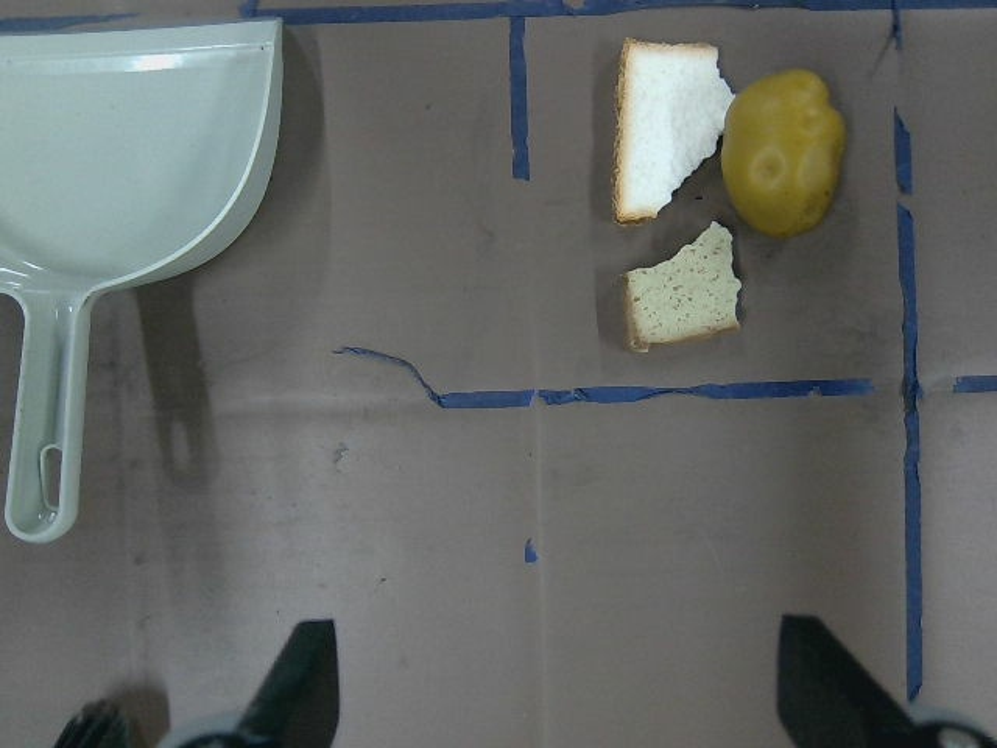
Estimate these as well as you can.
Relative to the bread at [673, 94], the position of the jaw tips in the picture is lower.
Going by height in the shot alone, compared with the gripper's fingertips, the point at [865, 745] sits lower.
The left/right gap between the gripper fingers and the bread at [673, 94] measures 8.9 centimeters right.
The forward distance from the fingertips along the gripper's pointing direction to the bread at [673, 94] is 29.1 centimeters.
